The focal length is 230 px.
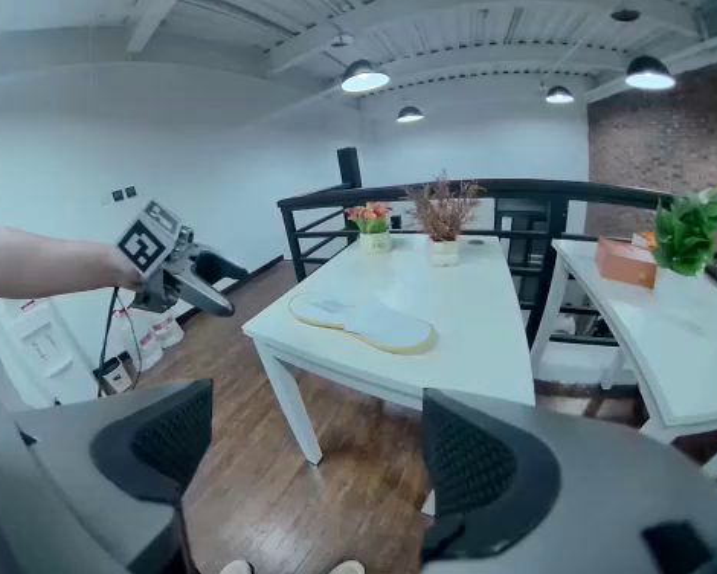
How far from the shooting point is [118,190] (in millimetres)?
1246

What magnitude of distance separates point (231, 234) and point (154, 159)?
1.22 m

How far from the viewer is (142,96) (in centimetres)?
118.6

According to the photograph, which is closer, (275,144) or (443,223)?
(443,223)

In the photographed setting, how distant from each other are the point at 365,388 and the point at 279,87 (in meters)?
4.26

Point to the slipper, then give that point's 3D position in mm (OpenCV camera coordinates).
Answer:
[366, 324], at (20, 85, 524)

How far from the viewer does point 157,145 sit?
4.872 ft

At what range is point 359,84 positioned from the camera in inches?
81.09

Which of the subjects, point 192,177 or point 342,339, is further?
point 192,177

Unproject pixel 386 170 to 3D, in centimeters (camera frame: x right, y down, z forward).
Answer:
(76.3, -285.1, 534.0)

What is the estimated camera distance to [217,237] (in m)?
2.32

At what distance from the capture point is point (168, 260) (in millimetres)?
250

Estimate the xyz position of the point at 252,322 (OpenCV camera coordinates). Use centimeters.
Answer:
(-27.9, 9.9, 56.6)

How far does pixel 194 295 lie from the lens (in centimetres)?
26.5

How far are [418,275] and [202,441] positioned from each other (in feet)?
2.27

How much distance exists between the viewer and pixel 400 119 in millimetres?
4230

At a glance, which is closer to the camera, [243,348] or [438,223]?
[438,223]

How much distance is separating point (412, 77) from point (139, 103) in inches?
197.80
